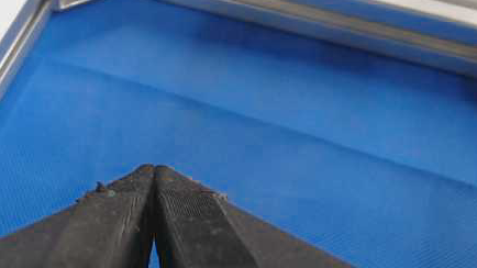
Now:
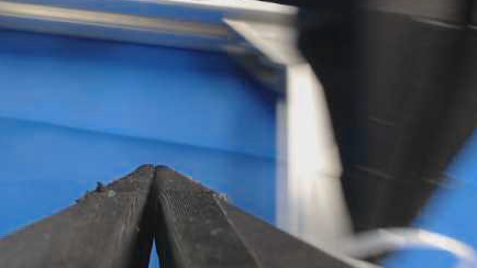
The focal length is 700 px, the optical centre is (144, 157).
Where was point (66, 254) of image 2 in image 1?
on the gripper
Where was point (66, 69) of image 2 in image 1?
[331, 79]
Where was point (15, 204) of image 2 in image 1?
[281, 221]
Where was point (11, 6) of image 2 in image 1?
[278, 2]
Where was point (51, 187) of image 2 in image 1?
[318, 207]
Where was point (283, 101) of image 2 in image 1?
out of view
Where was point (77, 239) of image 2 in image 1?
on the gripper
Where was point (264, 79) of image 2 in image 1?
out of view
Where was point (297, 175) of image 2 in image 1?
out of view
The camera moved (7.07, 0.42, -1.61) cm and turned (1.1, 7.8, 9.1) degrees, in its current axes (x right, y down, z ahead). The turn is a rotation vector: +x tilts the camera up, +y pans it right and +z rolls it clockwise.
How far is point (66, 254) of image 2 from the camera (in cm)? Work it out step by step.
Same point in image 1: it moves with the camera, so can't triangulate
Estimated depth ≈ 8.6 cm
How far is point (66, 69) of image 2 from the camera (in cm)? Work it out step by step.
Same point in image 1: (331, 79)
Lens distortion: small
With the camera's turn undone = (331, 79) rotated by (-1.1, -7.8, -9.1) degrees = (219, 74)
Shift in x = 219 − 66 = 153 px
Pixels from centre = 219 − 144 = 75 px
Depth = (focal length × move right − pixels from centre × move ahead) / shift = (700 × 7.07 − 75 × (-1.61)) / 153 = (4949 − (-120.75)) / 153 = 5069.75 / 153 = 33.1 cm
